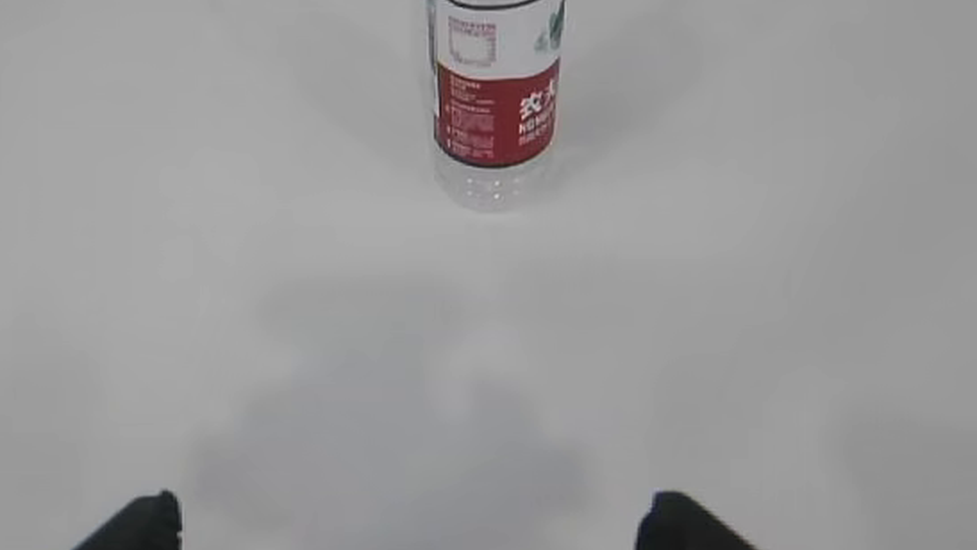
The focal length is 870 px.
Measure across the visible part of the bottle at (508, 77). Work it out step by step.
Physical size ≈ 5.9 cm
Edges: (431, 77), (558, 77)
Size in the image = 558 - 431 = 127 px
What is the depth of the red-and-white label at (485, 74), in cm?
40.4
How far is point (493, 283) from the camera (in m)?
0.45
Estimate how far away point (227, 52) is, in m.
0.57
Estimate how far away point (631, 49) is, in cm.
53.8
